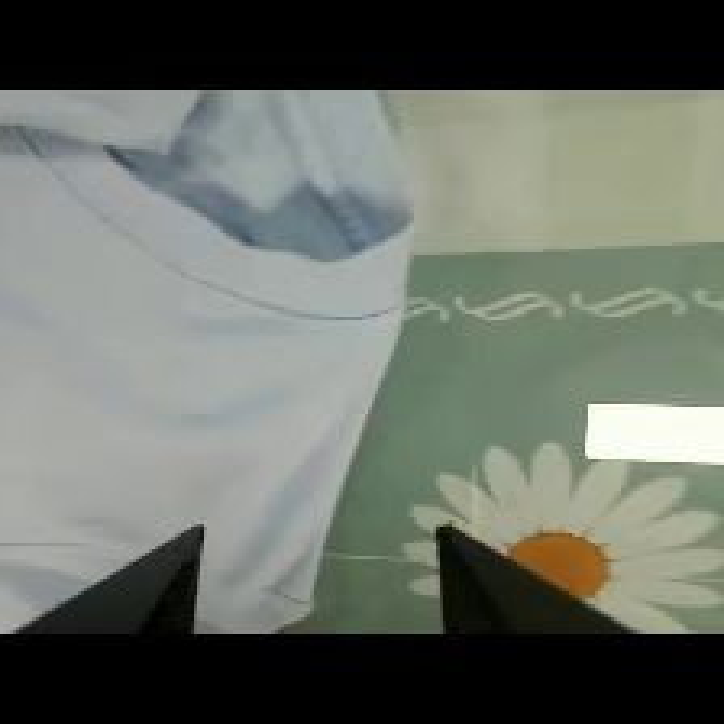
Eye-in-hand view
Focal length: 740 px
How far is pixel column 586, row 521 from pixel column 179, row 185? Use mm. 202
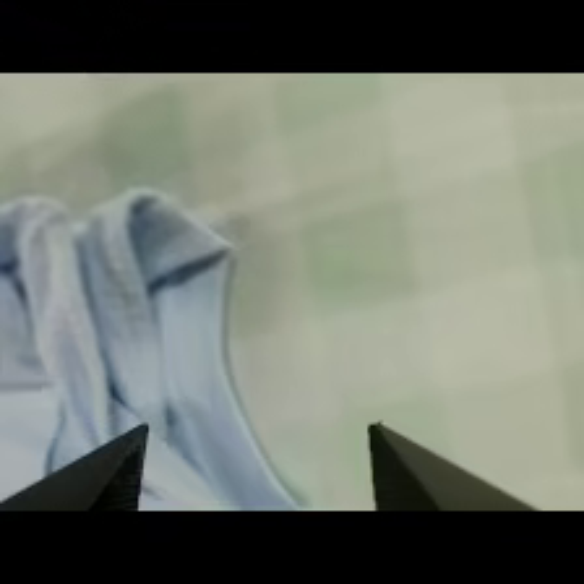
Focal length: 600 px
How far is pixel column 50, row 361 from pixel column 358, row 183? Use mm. 167
